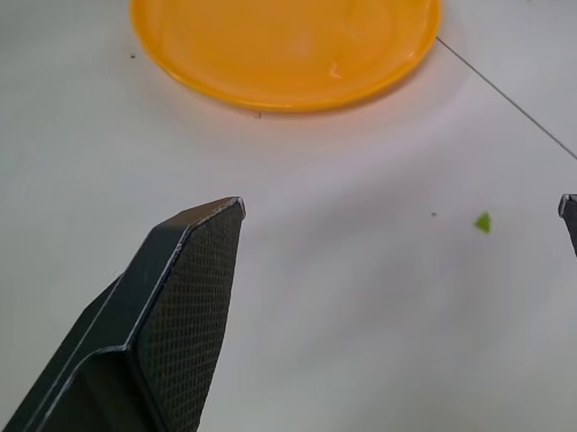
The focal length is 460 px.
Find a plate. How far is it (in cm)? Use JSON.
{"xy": [276, 9], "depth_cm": 33.4}
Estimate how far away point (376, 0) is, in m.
0.344
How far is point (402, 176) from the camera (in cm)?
26.7
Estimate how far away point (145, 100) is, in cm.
27.6
